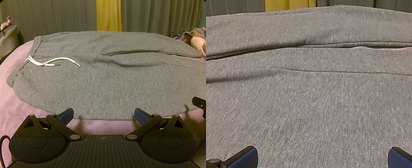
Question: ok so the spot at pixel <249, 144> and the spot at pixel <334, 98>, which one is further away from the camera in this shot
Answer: The spot at pixel <334, 98>.

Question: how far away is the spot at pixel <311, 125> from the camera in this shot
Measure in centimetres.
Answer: 25.2 cm.

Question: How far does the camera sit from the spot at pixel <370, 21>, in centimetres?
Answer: 47.5 cm.

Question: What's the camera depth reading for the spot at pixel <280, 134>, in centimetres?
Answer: 24.4 cm.

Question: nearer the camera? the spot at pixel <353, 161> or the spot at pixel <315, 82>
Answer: The spot at pixel <353, 161>.

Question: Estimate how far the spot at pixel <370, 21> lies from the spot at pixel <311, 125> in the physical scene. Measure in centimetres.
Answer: 33.1 cm.

